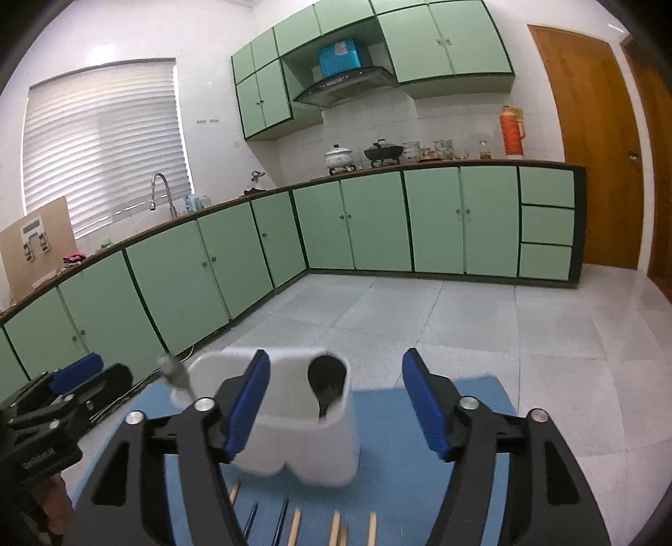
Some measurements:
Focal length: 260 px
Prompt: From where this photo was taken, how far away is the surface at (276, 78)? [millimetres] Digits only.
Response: 1629

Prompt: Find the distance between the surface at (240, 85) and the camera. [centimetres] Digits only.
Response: 182.1

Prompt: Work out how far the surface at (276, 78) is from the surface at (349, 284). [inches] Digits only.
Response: 74.4

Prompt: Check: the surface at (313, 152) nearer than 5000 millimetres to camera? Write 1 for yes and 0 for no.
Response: 1

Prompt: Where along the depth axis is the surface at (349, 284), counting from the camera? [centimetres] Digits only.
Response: 190.4

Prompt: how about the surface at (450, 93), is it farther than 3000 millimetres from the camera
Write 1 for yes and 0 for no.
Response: 0

